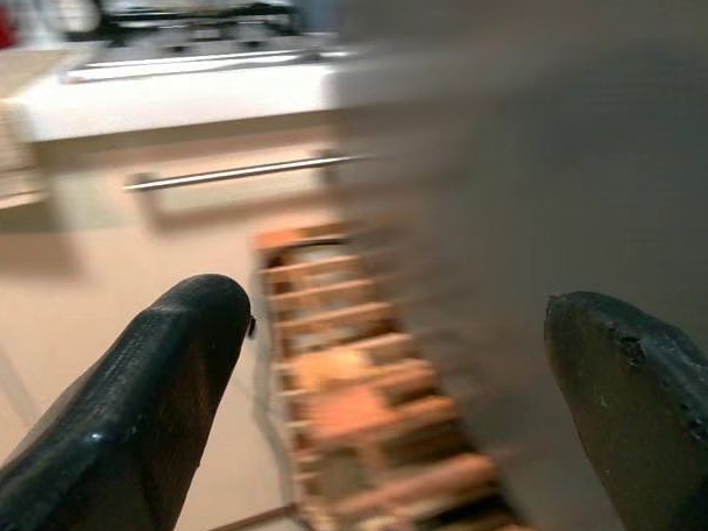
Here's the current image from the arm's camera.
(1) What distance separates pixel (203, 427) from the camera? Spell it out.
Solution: three inches
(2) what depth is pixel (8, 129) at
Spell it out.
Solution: sixteen inches
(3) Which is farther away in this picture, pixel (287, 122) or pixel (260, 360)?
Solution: pixel (260, 360)
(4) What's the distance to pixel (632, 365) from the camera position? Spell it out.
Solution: three inches
